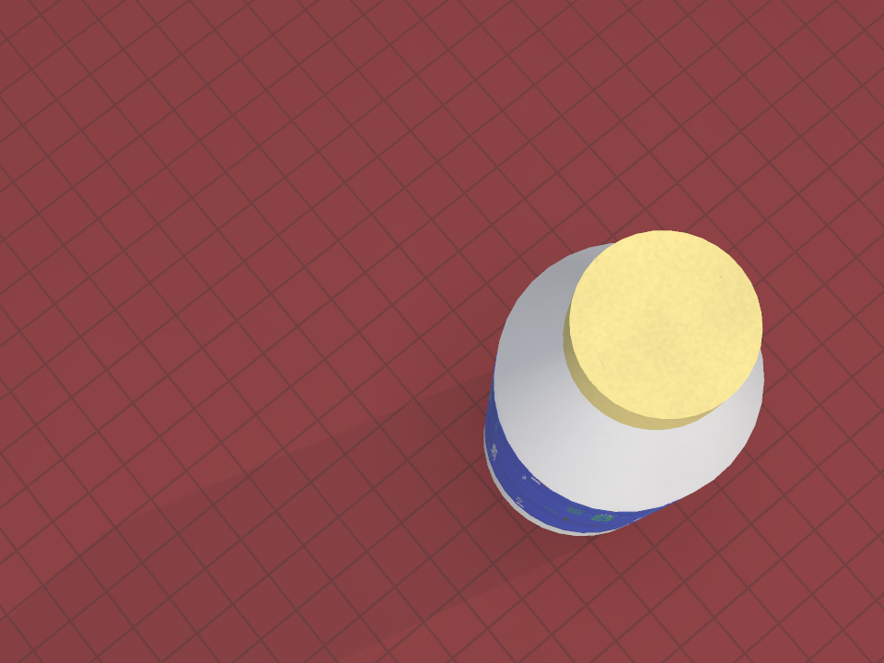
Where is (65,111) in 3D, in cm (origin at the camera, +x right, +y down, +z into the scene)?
(-10.2, -6.0, 37.4)

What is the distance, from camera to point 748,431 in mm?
253

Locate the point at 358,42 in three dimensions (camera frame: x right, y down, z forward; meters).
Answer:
(-0.023, -0.079, 0.378)

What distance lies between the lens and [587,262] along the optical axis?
0.249 metres

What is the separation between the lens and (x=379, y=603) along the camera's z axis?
0.348 m

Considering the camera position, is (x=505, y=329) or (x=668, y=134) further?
(x=668, y=134)

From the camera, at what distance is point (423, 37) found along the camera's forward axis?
37.8cm

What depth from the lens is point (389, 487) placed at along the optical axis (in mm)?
354

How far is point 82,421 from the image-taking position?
35.7cm

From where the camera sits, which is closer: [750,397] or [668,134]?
[750,397]

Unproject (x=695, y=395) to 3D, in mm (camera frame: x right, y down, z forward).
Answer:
(39, 10, 212)

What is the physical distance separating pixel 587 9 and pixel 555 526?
5.66 inches

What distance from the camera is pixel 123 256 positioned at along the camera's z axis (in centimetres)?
36.6

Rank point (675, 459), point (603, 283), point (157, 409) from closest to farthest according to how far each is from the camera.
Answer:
1. point (603, 283)
2. point (675, 459)
3. point (157, 409)

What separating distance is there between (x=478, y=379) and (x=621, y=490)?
0.376 feet

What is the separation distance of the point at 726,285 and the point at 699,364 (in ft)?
0.043

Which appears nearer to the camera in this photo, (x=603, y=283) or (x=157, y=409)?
(x=603, y=283)

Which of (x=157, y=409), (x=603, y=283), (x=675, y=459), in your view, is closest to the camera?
(x=603, y=283)

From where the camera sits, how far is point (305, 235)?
36.7 centimetres

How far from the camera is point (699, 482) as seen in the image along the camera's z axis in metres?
0.251

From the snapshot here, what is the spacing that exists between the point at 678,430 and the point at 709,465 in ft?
0.066

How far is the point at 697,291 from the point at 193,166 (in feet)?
0.632
